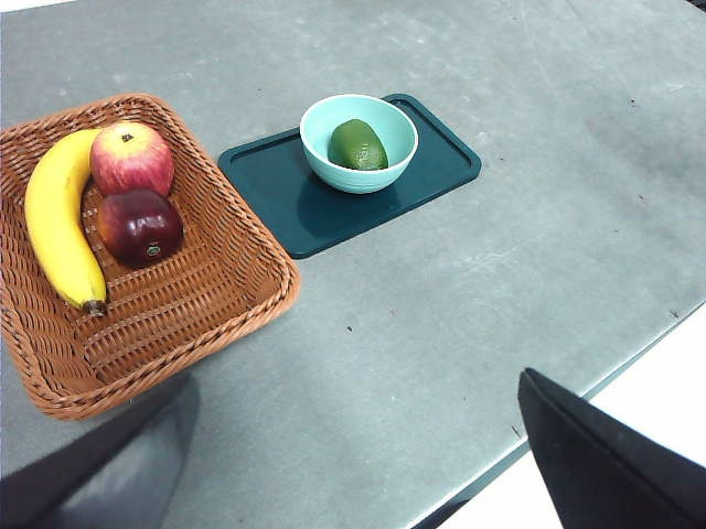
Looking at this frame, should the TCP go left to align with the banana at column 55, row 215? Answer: yes
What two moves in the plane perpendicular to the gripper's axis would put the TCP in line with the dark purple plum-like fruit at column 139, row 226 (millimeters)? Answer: left 177 mm; down 40 mm
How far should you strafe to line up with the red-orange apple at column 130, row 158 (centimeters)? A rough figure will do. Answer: left 19 cm
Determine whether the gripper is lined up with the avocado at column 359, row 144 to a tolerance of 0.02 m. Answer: yes
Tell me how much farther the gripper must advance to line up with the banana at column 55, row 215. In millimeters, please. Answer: 291 mm
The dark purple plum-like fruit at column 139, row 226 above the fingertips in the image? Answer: yes
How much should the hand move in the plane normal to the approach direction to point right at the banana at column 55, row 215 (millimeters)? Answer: left 248 mm; down 34 mm
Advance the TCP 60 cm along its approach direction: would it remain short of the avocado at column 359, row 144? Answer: no
